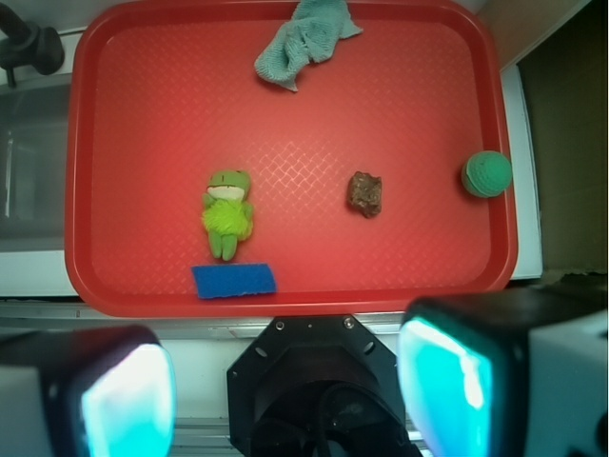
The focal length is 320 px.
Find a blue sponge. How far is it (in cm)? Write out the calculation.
Location: (234, 281)
Endpoints: (195, 283), (274, 278)
Apparent size = √((274 − 195)² + (283 − 278)²) = 79 px
Physical size ≈ 6.8 cm
Distance from the camera = focal length × physical size / apparent size = 320 × 6.8 / 79 = 27.5 cm
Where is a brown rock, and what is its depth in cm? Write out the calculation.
Location: (365, 192)
Endpoints: (363, 215), (365, 172)
Apparent size = √((365 − 363)² + (215 − 172)²) = 43 px
Physical size ≈ 3.8 cm
Distance from the camera = focal length × physical size / apparent size = 320 × 3.8 / 43 = 28.3 cm
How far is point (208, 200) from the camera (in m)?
0.27
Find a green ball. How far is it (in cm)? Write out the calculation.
Location: (486, 174)
Endpoints: (461, 174), (512, 174)
Apparent size = 512 − 461 = 51 px
Physical size ≈ 4.2 cm
Distance from the camera = focal length × physical size / apparent size = 320 × 4.2 / 51 = 26.4 cm
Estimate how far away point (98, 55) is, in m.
0.29
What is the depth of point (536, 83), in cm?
29.3
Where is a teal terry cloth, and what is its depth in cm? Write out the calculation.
Location: (304, 40)
Endpoints: (287, 21), (323, 61)
Apparent size = √((323 − 287)² + (61 − 21)²) = 54 px
Physical size ≈ 5.1 cm
Distance from the camera = focal length × physical size / apparent size = 320 × 5.1 / 54 = 30.2 cm
